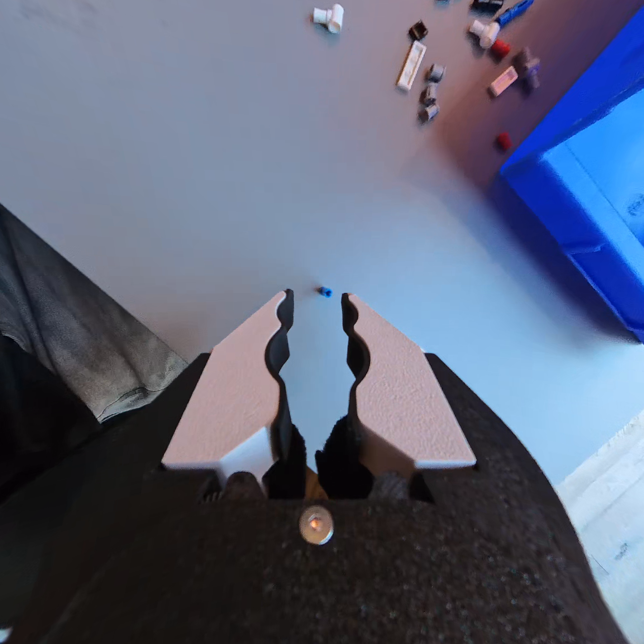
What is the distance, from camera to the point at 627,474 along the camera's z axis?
1228 millimetres

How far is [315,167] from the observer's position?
0.18 metres

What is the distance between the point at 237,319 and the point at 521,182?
183 millimetres

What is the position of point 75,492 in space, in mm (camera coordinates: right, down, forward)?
(-199, 138, 231)

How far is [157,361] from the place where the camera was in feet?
1.15

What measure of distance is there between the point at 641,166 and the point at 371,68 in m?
0.20

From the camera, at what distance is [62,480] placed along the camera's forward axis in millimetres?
229

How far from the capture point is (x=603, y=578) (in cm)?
131.9

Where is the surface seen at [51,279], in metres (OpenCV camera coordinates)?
(-0.263, -0.041, 0.281)

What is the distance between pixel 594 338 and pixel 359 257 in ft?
0.64

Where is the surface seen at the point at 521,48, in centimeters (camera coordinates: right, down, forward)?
(12.2, -16.8, 17.9)

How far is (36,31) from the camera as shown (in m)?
0.15

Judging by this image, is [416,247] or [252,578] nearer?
[252,578]

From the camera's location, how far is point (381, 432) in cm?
6.9

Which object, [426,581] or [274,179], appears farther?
[274,179]

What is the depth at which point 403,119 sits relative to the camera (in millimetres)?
178

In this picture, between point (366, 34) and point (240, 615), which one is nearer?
point (240, 615)

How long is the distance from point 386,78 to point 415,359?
0.18 metres

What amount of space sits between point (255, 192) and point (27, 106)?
12.2 cm

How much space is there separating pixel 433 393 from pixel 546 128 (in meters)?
0.18

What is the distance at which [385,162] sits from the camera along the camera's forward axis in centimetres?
18.1
